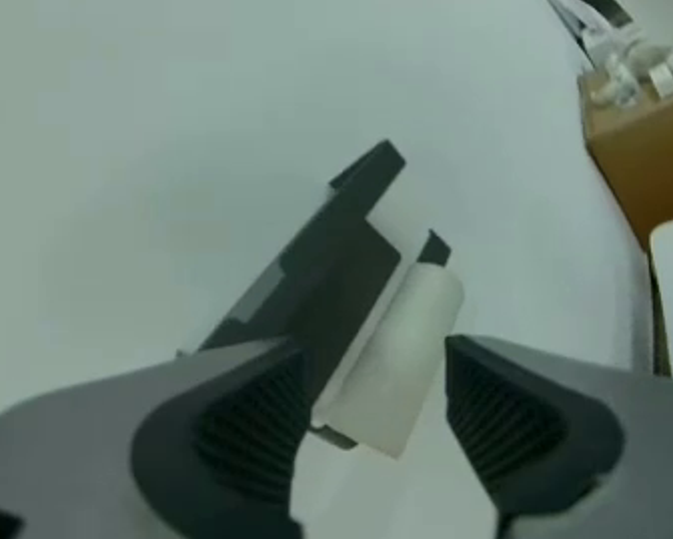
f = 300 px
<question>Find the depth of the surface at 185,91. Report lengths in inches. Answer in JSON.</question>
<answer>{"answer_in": 8.4}</answer>
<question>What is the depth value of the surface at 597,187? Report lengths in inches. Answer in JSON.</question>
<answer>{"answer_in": 24.9}</answer>
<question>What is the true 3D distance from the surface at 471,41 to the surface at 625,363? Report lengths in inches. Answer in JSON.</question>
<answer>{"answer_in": 32.0}</answer>
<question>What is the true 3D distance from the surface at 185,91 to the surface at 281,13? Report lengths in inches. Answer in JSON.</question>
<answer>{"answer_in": 6.3}</answer>
